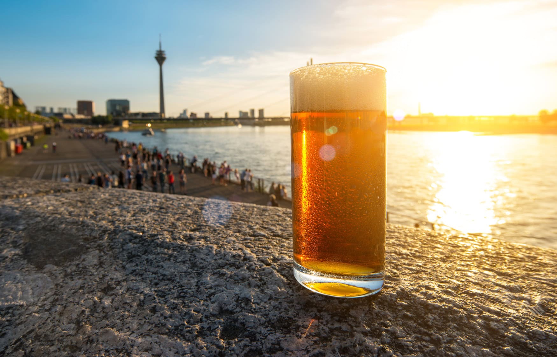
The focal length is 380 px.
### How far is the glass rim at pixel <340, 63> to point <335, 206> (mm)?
90mm

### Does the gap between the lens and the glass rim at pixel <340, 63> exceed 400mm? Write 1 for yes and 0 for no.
0

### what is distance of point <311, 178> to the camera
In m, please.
0.240m

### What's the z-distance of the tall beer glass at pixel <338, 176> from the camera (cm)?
23.7cm

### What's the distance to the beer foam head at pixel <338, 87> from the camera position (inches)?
9.5in

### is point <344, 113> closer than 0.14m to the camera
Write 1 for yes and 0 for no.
0

